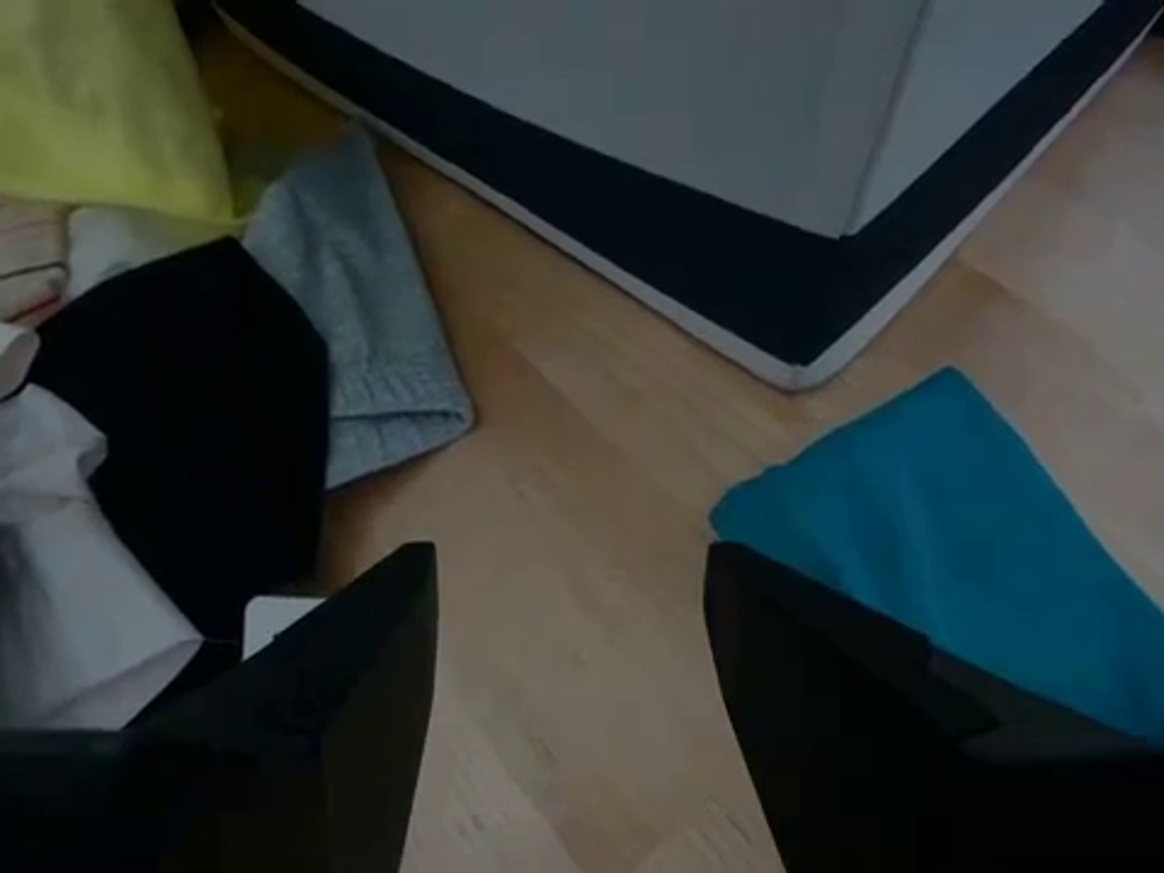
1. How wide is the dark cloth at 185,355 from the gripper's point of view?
8.1 centimeters
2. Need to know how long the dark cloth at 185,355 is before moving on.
11.5 centimeters
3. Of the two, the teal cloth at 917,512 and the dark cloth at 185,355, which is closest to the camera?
the teal cloth
